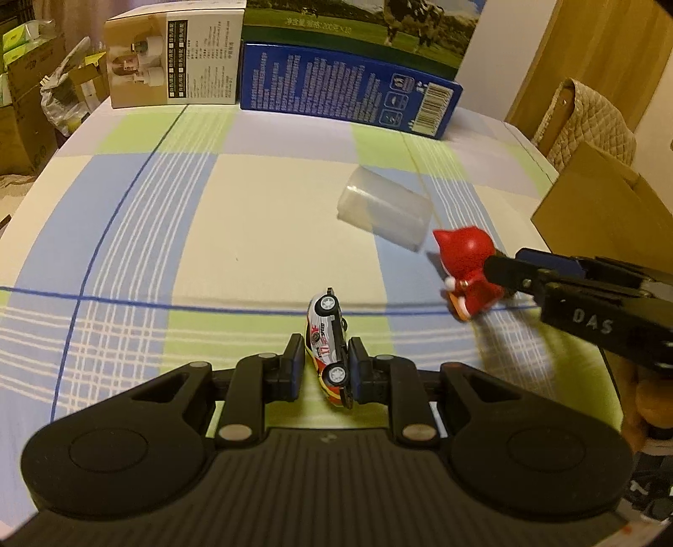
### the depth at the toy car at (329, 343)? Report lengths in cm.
Roughly 14.6 cm.

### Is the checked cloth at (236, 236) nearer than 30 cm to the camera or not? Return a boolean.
True

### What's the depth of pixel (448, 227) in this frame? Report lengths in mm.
Roughly 282 mm.

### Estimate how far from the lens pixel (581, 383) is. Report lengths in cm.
Roughly 20.4 cm.

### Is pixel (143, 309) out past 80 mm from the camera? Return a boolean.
True

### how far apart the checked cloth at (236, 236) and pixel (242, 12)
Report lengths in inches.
Roughly 10.0 in.

